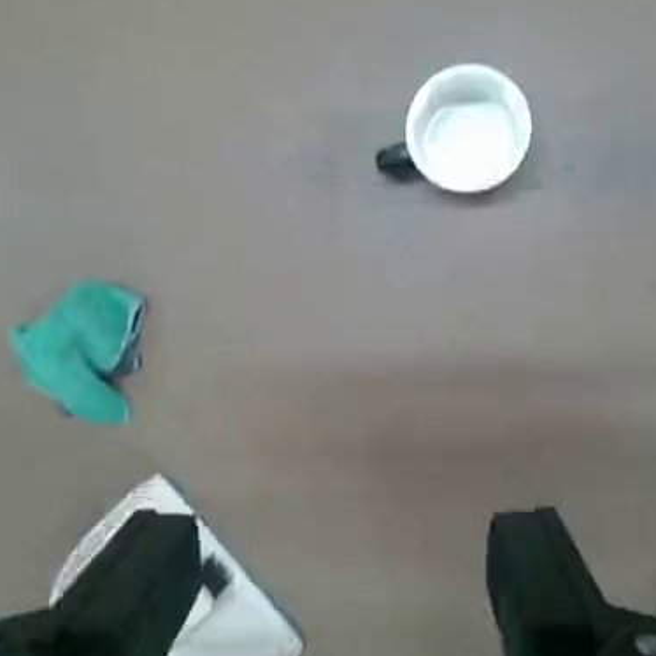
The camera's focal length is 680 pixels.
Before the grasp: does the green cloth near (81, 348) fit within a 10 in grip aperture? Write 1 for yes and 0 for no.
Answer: 1
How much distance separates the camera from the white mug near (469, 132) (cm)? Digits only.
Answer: 58.3
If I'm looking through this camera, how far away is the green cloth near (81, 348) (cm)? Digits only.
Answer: 62.0
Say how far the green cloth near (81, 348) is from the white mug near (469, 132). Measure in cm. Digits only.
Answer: 40.0
